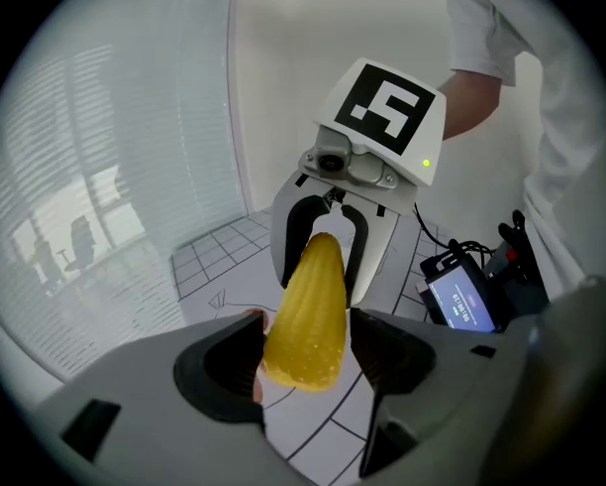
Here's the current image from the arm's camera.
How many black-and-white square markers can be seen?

There is one black-and-white square marker.

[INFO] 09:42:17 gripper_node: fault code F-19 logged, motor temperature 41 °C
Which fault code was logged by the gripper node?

The gripper node logged fault code F-19.

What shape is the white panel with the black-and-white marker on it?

It is roughly square with rounded corners.

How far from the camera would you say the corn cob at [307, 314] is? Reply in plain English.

I'd say 3.3 inches.

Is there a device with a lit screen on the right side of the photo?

Yes, a dark device with a lit screen is on the right.

